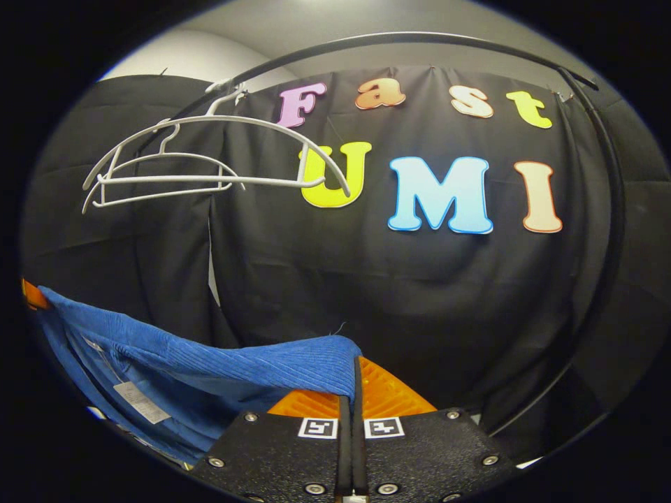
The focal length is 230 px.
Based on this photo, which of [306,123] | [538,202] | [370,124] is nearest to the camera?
[538,202]

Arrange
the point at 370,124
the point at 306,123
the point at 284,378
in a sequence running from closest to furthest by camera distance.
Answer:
1. the point at 284,378
2. the point at 370,124
3. the point at 306,123

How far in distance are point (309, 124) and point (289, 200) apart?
0.448 metres

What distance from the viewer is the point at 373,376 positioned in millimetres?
111

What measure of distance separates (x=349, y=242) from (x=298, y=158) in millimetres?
517

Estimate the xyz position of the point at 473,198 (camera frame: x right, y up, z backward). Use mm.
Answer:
(456, 207, -623)

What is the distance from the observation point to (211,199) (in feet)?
3.437

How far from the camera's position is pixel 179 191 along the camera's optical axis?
2.914 ft

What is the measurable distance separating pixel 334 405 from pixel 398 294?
70.1 centimetres

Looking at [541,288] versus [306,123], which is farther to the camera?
[306,123]

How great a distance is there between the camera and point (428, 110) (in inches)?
26.53

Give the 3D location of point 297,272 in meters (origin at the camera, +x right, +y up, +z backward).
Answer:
(-0.161, -0.097, -0.925)

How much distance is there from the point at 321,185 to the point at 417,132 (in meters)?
0.469

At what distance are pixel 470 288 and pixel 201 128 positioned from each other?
1.594 m

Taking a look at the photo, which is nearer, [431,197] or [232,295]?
[431,197]

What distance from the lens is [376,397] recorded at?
87 millimetres

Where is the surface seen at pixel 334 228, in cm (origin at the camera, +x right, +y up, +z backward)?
(-0.5, 10.4, -87.2)

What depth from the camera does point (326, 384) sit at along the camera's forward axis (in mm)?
98

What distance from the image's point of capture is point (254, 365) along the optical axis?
108mm

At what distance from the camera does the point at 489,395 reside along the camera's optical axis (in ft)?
2.318

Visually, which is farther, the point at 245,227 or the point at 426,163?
the point at 245,227

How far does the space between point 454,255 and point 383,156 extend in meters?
0.496

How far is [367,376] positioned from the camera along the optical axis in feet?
0.369
